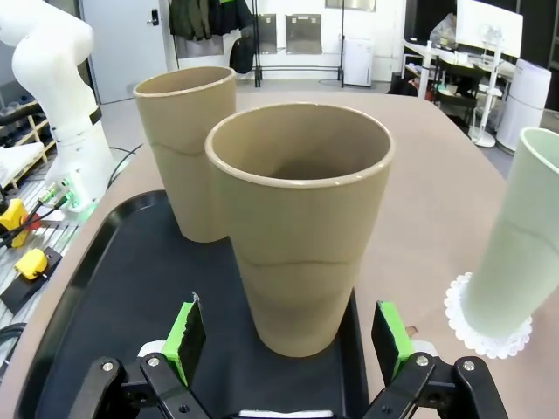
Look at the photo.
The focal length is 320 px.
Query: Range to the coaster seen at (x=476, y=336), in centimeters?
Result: 22 cm.
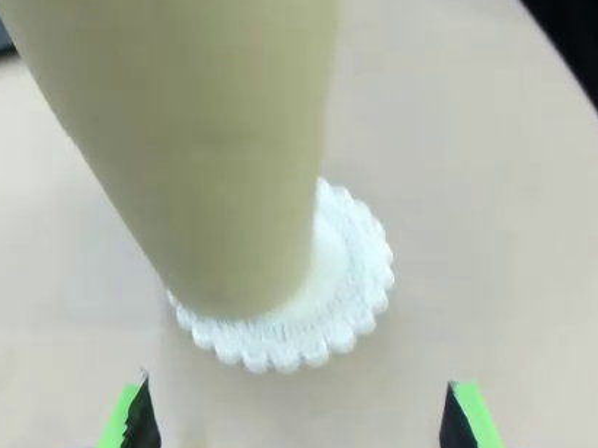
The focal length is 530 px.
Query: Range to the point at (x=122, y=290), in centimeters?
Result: 22 cm.
